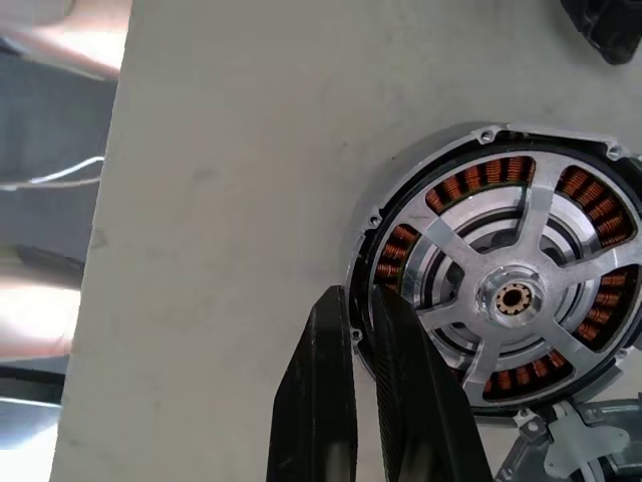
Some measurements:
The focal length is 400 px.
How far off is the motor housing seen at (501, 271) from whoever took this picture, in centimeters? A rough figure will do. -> It's 12cm away.
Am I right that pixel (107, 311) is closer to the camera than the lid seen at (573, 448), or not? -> no
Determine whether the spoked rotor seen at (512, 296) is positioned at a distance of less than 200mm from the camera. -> yes
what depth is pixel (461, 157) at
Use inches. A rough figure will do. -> Around 4in.
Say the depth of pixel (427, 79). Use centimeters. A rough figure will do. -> I'd say 16cm.
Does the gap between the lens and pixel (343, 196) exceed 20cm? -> no
